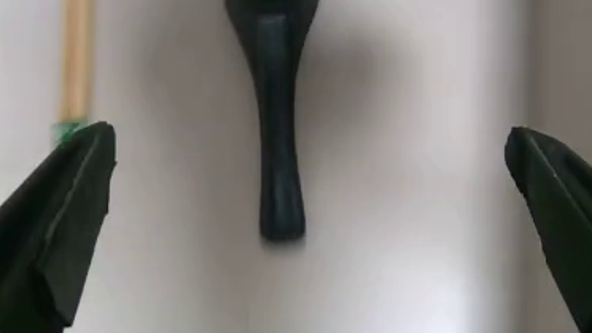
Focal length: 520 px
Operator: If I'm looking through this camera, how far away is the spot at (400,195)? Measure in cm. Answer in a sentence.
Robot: The camera is separated from the spot at (400,195) by 27.9 centimeters.
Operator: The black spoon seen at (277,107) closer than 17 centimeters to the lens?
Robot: No.
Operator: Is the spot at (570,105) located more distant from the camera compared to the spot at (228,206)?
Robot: No.
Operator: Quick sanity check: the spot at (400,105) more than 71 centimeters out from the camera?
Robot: No.
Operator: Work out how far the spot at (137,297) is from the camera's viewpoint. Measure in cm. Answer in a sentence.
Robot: The depth of the spot at (137,297) is 26.3 centimeters.
